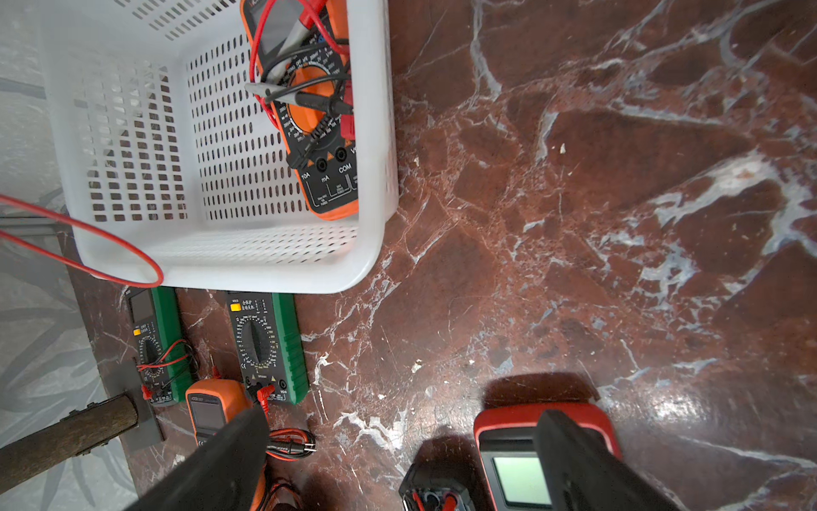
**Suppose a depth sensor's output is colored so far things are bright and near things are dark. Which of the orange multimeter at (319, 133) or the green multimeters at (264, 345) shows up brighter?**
the green multimeters

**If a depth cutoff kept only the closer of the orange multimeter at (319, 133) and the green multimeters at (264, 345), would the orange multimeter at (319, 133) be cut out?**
no

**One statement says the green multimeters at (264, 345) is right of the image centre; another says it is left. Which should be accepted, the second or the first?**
the second

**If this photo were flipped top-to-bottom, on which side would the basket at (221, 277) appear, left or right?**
left

